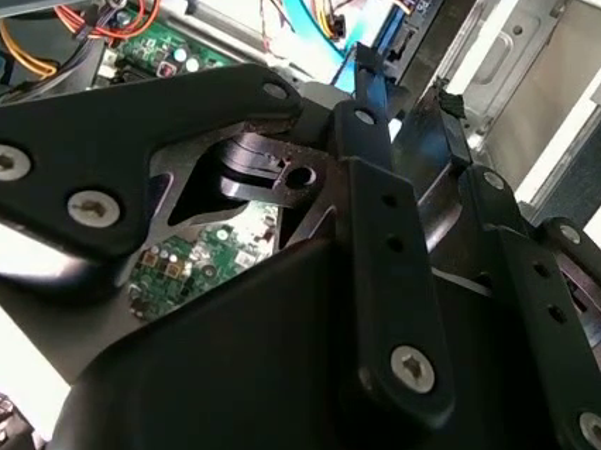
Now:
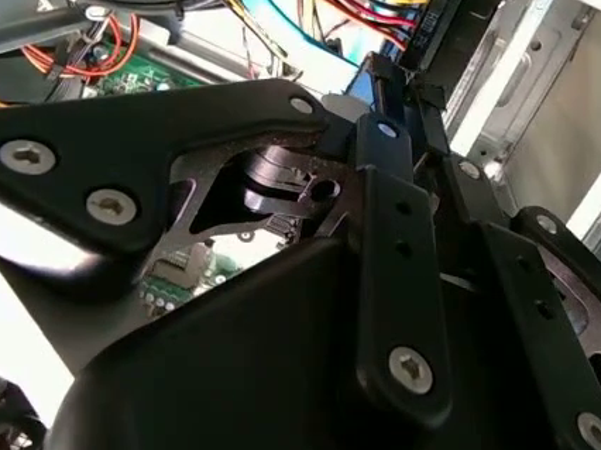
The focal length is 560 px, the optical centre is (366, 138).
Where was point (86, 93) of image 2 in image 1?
[106, 56]
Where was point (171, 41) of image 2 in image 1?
[188, 11]
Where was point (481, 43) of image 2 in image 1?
[471, 12]
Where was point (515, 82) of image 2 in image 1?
[498, 62]
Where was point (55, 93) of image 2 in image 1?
[78, 55]
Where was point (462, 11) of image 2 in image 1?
out of view
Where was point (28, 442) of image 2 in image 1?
hidden
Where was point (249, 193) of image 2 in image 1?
moved
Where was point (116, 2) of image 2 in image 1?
out of view
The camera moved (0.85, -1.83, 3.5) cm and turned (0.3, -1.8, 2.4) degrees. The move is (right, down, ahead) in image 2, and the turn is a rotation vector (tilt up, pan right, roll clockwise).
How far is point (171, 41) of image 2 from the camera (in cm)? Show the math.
Match in image 1: (188, 11)
Lens distortion: small
With the camera's turn undone = (188, 11) rotated by (-0.3, 1.8, -2.4) degrees = (202, 22)
Disparity in x = 202 − 171 = 31 px
Pixels from centre = 202 − 366 = -164 px
Depth = (focal length × move right − pixels from centre × move ahead) ÷ disparity = (560 × 0.85 − (-164) × 3.5) ÷ 31 = (476 − (-574)) ÷ 31 = 1050 ÷ 31 = 33.9 cm
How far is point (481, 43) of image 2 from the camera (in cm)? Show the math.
Match in image 1: (471, 12)
Lens distortion: small
With the camera's turn undone = (471, 12) rotated by (-0.3, 1.8, -2.4) degrees = (484, 10)
Disparity in y = 10 − 43 = -33 px
Pixels from centre = 10 − 138 = -128 px
Depth = (focal length × move down − pixels from centre × move ahead) ÷ disparity = (560 × (-1.83) − (-128) × 3.5) ÷ (-33) = (-1024.8 − (-448)) ÷ (-33) = -576.8 ÷ (-33) = 17.5 cm
